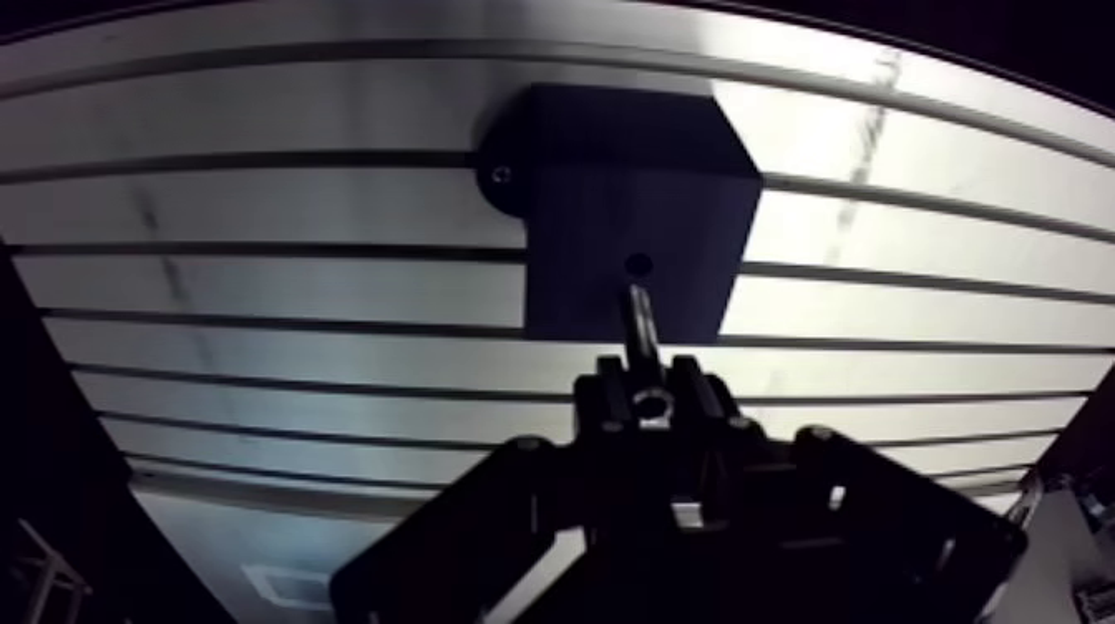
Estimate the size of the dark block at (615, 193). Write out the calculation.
Physical span ~ 9.8 cm
Endpoints: (608, 340), (621, 88)
Span in the image = sqrt((621 - 608)**2 + (340 - 88)**2) = 252 px
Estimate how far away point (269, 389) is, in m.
0.364
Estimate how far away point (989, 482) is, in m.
0.460
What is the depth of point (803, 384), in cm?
36.1
